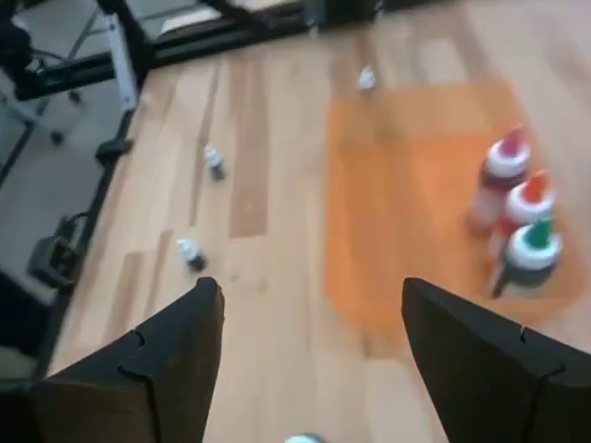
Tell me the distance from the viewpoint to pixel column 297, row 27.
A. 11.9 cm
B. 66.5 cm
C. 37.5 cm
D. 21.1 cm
B
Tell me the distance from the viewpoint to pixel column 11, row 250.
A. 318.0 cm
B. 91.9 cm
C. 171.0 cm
C
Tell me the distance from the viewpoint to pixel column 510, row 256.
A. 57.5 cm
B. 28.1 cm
B
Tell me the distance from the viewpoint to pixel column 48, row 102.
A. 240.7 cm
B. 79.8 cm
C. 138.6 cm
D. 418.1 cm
A
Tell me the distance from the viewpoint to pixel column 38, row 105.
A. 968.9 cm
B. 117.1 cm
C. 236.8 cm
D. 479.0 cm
C
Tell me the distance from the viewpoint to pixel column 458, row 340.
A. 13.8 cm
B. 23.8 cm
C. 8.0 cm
C
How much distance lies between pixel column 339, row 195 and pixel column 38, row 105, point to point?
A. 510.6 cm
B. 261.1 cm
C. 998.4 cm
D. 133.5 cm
B
